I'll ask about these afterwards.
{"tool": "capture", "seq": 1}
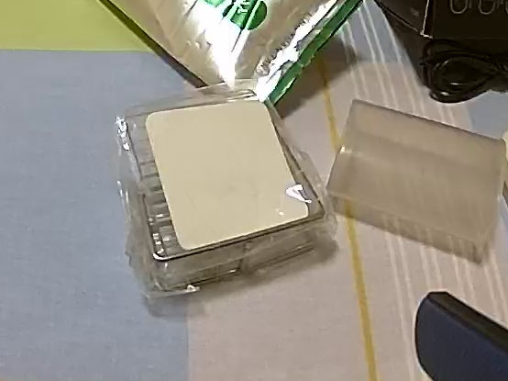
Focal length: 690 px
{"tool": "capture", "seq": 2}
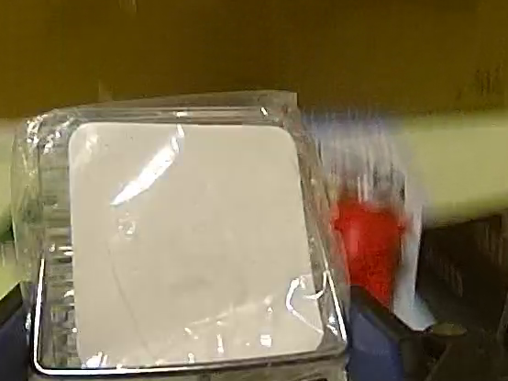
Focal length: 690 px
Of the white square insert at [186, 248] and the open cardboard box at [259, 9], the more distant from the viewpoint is the open cardboard box.
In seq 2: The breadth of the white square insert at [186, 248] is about 0.049 meters.
